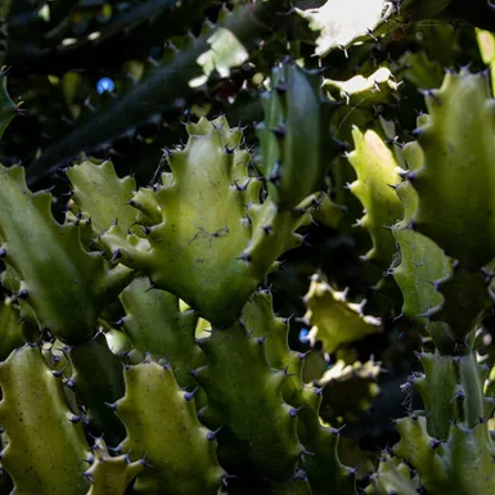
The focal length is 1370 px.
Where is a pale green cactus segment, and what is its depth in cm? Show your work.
Pixel: (208, 228)
Edge pixels: (198, 313), (221, 117)
Span in pixels = sqrt((221 - 198)^2 + (313 - 117)^2) = 197 px
Physical span ≈ 11.5 cm
Depth = focal length * physical span / span in pixels = 1370 * 11.5 / 197 = 80.0 cm
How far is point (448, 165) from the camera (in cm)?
74.1
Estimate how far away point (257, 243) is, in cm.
77.7
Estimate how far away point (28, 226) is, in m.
0.847
